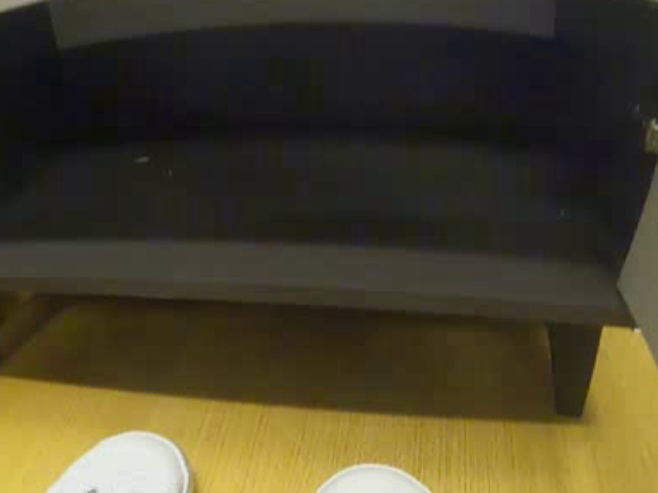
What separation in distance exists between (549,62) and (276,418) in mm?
451

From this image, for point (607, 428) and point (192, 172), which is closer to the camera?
point (607, 428)

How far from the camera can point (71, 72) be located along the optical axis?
514 millimetres

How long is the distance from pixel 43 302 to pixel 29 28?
305mm

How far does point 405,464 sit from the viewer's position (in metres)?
0.301

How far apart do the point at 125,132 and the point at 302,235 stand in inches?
11.95

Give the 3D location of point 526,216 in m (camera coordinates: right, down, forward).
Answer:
(0.133, -0.027, 0.357)

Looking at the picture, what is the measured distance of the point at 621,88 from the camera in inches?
11.47

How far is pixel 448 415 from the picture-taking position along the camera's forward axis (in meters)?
0.337

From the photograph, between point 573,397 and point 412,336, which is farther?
point 412,336

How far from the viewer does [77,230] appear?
1.131 ft

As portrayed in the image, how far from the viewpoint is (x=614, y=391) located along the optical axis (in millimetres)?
356

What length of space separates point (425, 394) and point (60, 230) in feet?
0.922

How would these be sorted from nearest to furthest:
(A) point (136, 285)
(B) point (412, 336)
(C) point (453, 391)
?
(A) point (136, 285) < (C) point (453, 391) < (B) point (412, 336)

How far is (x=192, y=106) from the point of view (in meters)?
0.537

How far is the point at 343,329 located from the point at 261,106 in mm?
271

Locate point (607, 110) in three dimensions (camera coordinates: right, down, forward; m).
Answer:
(0.181, -0.109, 0.320)

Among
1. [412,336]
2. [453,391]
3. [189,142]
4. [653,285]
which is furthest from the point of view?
[189,142]

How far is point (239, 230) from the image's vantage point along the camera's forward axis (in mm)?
337

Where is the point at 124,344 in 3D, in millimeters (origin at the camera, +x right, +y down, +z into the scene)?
(-159, 83, 398)

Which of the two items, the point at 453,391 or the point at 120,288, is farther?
the point at 453,391

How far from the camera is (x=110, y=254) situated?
0.315 meters

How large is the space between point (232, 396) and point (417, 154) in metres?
0.267
